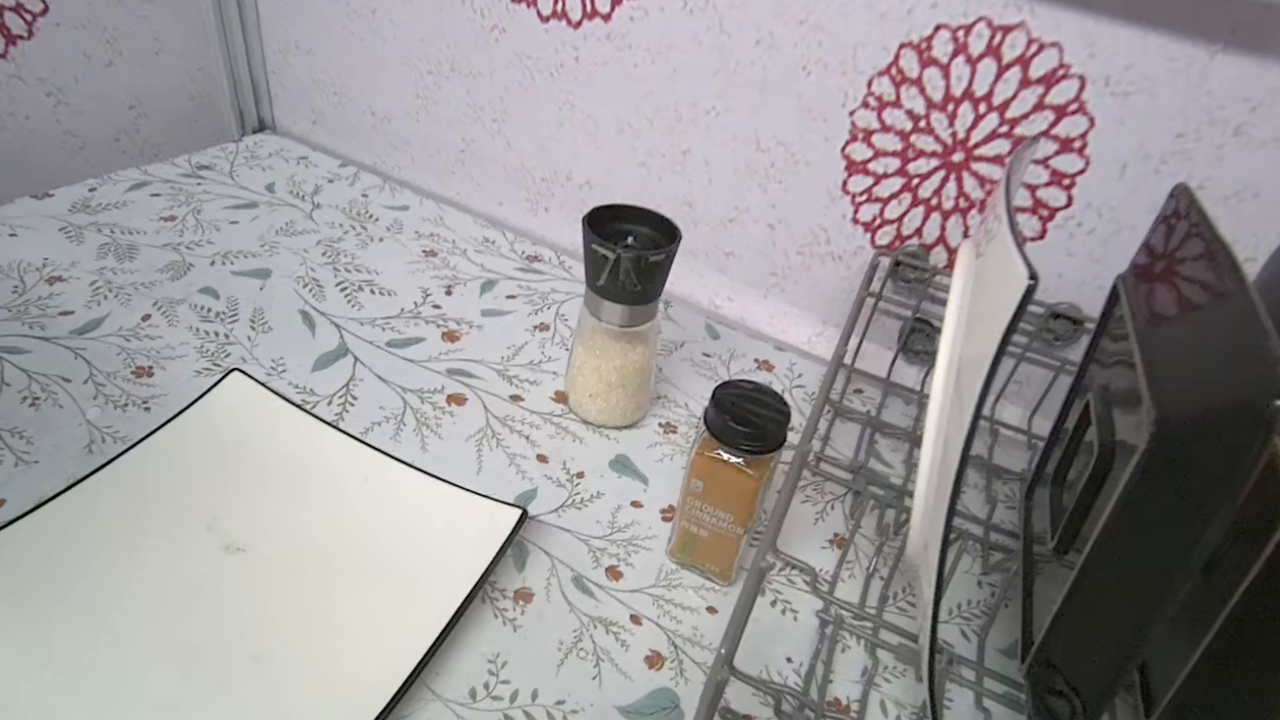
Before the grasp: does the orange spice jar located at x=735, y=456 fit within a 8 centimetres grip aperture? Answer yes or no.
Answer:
Yes
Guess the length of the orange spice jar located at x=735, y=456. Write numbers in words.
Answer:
Eleven centimetres
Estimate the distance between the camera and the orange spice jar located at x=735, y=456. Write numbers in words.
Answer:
Thirty-four centimetres
